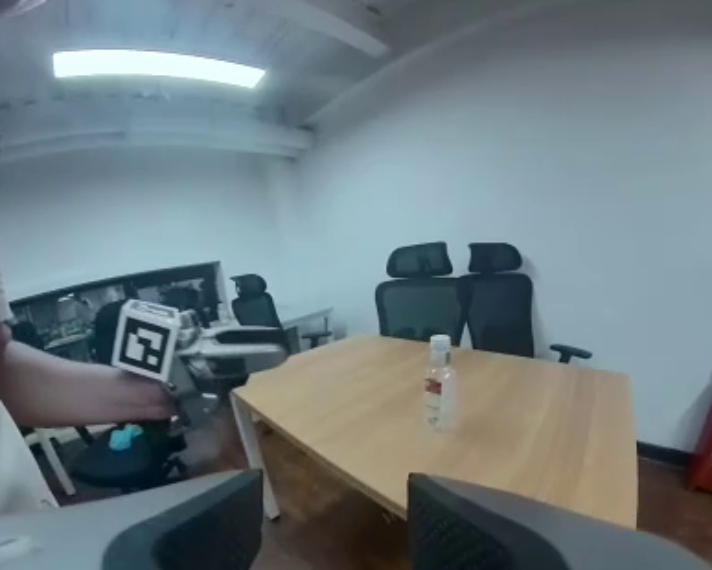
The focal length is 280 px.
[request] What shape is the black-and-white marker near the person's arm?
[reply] The marker is square.
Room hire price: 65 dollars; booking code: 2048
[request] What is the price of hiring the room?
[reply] The room hire price is 65 dollars.
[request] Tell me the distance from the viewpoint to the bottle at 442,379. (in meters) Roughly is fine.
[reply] about 0.4 m
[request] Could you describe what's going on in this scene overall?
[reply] This is an office-like room with pale walls, a wooden-topped table and several black office chairs. A clear bottle with a white cap stands on the table, and on the left a person's arm reaches out beside a device carrying a black-and-white square marker. A bright light panel glows on the ceiling.
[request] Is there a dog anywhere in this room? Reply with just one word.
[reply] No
